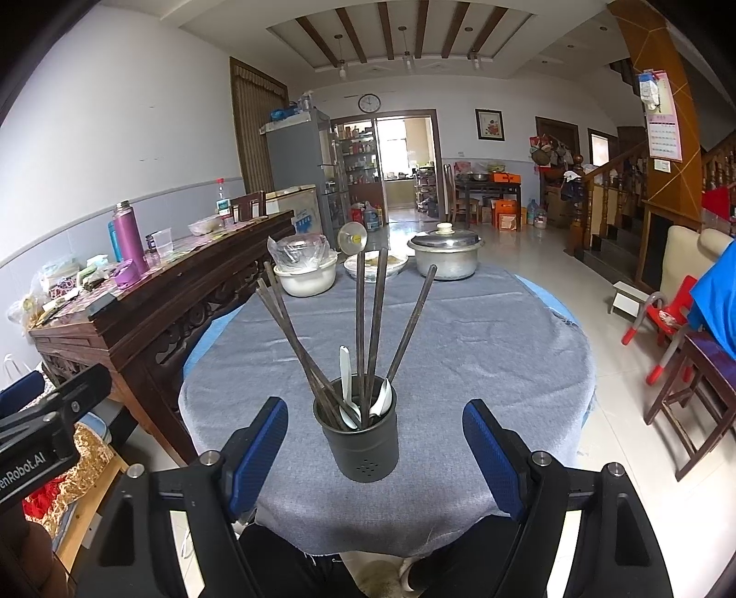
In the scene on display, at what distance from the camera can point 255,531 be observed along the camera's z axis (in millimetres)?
299

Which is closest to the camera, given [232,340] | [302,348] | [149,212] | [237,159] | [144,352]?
[302,348]

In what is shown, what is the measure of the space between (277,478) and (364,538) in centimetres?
12.5

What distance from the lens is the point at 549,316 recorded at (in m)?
0.516

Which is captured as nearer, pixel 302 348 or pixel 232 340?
pixel 302 348

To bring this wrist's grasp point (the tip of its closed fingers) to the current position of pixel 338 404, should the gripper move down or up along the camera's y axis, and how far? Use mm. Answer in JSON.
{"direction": "down", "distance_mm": 42}

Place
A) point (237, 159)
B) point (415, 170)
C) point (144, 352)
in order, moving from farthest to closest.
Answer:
point (415, 170) → point (237, 159) → point (144, 352)

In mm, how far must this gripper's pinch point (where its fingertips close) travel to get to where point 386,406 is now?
134

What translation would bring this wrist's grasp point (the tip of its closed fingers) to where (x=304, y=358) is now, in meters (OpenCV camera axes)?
(-0.068, -0.004, 0.141)

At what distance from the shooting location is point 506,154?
3787 millimetres

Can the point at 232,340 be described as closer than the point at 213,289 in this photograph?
Yes

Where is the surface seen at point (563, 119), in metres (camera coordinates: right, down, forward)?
(3.419, -3.682, 3.177)

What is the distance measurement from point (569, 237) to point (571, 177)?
77.5 cm

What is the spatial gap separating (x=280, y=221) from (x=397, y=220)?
159.68 inches

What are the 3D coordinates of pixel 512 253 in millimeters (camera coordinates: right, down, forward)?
(1542, -789, 2785)

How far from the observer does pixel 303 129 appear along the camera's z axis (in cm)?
252.1

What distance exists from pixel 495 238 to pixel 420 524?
374.6cm

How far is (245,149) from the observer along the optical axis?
227.5 cm

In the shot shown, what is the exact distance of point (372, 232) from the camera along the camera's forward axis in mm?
4203

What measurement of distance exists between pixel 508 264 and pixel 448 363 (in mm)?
2465

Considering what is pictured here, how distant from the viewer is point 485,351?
460mm

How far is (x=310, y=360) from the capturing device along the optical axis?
0.274m

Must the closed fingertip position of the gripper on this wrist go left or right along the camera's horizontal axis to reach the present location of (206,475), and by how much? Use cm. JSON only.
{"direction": "left", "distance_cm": 4.9}

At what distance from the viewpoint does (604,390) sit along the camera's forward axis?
3.255 ft

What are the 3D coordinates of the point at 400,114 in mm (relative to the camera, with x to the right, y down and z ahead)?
(454, -3476, 3714)

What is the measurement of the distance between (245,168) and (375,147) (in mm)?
2655

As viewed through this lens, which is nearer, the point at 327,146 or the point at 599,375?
the point at 599,375
